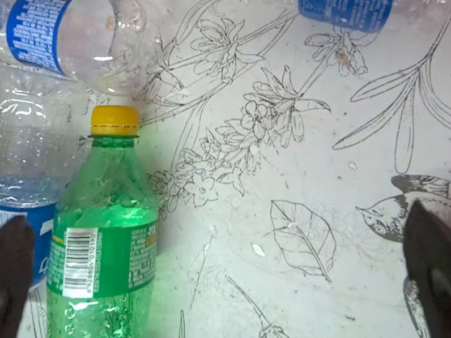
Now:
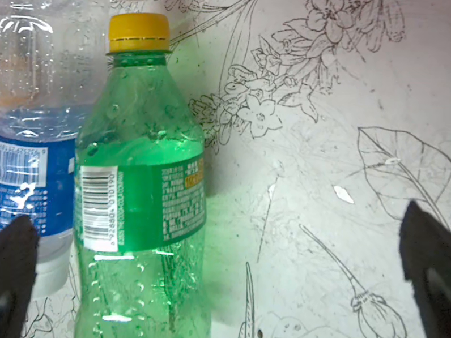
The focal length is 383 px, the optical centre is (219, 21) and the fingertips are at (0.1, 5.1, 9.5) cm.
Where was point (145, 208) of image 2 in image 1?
[117, 262]
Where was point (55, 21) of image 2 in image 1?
[47, 107]
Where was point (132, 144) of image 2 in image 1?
[110, 210]
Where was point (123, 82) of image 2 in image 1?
[103, 160]
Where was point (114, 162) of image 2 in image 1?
[96, 224]
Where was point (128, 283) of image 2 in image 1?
[97, 324]
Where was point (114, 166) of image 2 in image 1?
[95, 228]
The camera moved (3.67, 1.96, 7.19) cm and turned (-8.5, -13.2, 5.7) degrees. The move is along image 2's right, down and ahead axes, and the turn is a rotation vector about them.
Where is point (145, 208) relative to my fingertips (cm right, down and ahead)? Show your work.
Match in image 1: (117, 262)
Lens distortion: small
With the camera's turn undone = (117, 262) rotated by (8.5, 13.2, -5.7) degrees = (231, 188)
Shift in x = 231 - 145 = 86 px
Pixels from centre = 231 - 219 = 12 px
Depth = (focal length * move right - pixels from centre * move ahead) / shift = (383 * 3.67 - 12 * 7.19) / 86 = (1405.61 - 86.28) / 86 = 1319.33 / 86 = 15.3 cm
Right of the camera: about -2.9 cm
Down from the camera: about 7.0 cm
From the fingertips = (right, down, depth) - fingertips = (-2.9, 7.0, 15.3) - (0.1, 5.1, 9.5) = (-3.0, 1.9, 5.8) cm
Would closing now pinch that exact spot? no
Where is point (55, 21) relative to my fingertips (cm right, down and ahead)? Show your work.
Match in image 1: (47, 107)
Lens distortion: small
With the camera's turn undone = (47, 107) rotated by (8.5, 13.2, -5.7) degrees = (153, 56)
Shift in x = 153 - 55 = 98 px
Pixels from centre = 153 - 219 = -66 px
Depth = (focal length * move right - pixels from centre * move ahead) / shift = (383 * 3.67 - (-66) * 7.19) / 98 = (1405.61 - (-474.54)) / 98 = 1880.15 / 98 = 19.2 cm
Right of the camera = (x - centre x) * depth / focal length = (55 - 219) * 19.2 / 383 = -8.2 cm
Down from the camera = (y - centre y) * depth / focal length = (21 - 21) * 19.2 / 383 = 0.0 cm
From the fingertips = (right, down, depth) - fingertips = (-8.2, 0.0, 19.2) - (0.1, 5.1, 9.5) = (-8.3, -5.1, 9.7) cm
Would closing now pinch that exact spot? no
